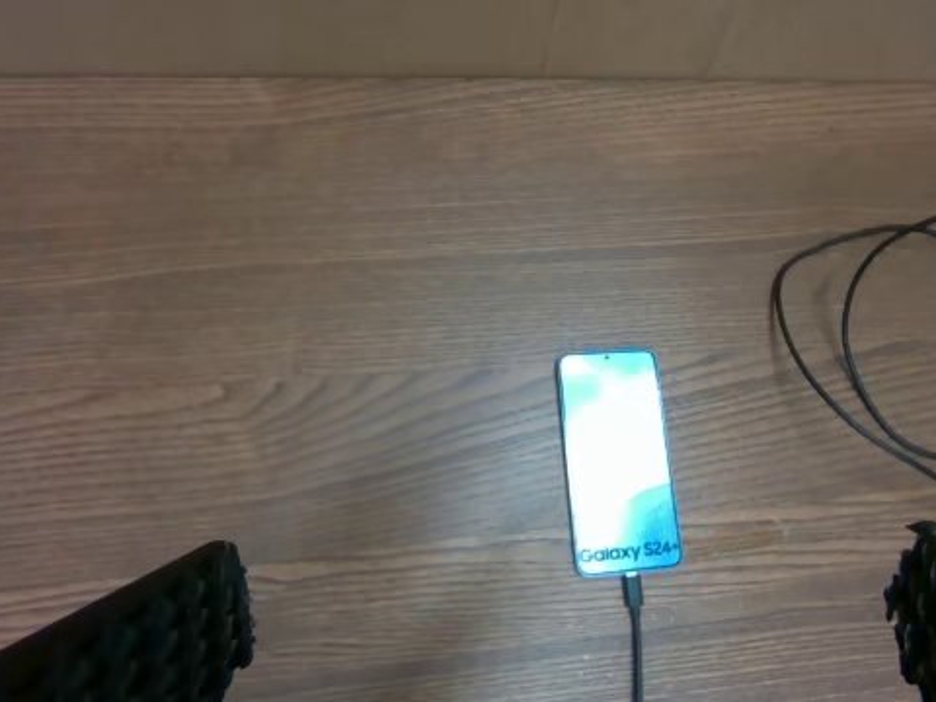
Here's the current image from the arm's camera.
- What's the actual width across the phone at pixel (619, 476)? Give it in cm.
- Roughly 7.4cm.
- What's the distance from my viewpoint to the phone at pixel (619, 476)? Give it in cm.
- The phone at pixel (619, 476) sits about 45.2cm away.
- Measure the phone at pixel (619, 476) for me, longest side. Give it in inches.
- It measures roughly 6.1in.
